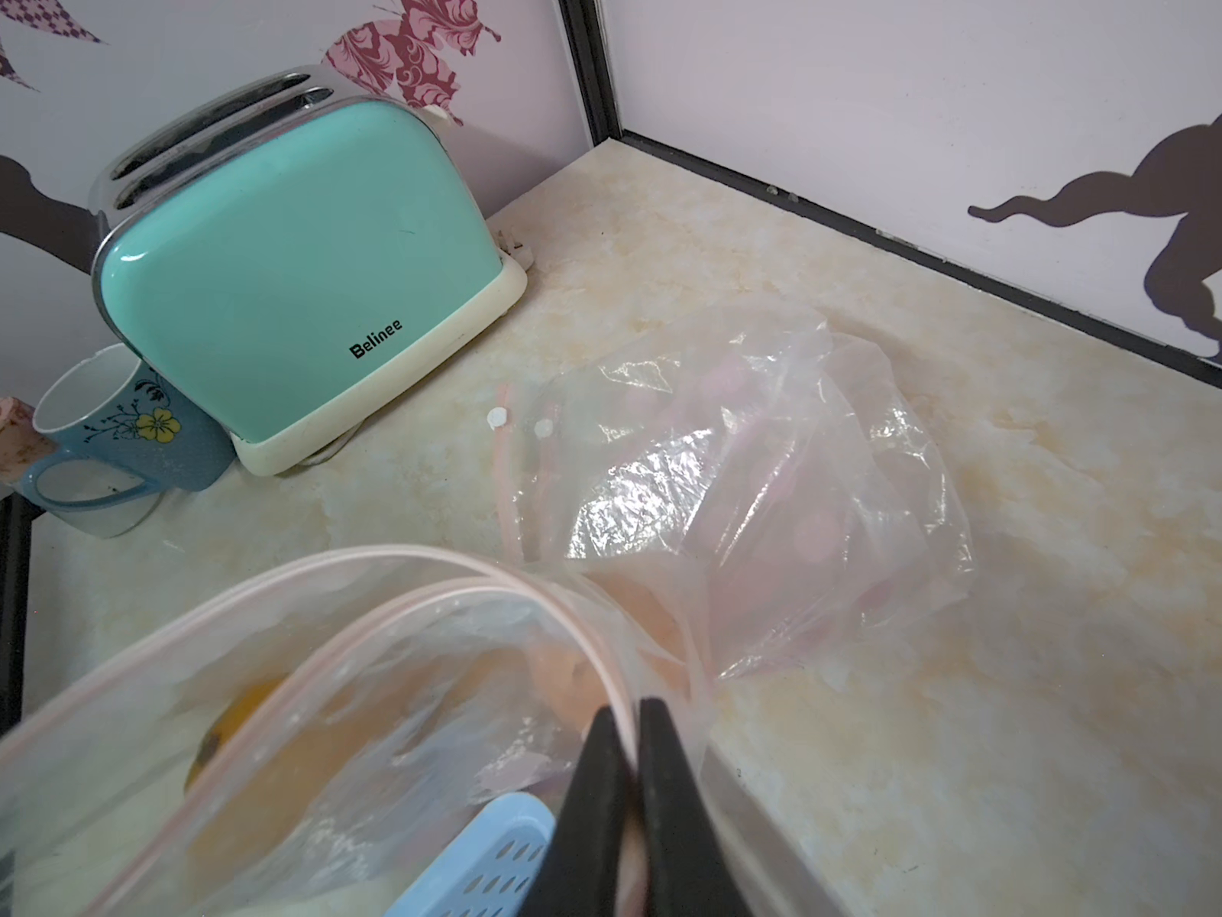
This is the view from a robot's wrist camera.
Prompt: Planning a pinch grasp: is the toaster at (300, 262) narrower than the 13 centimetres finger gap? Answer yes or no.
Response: No.

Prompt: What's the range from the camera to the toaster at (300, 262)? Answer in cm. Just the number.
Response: 35.3

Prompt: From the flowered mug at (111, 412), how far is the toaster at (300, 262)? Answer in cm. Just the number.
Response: 17.4

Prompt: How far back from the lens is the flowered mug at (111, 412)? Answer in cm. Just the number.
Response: 36.7

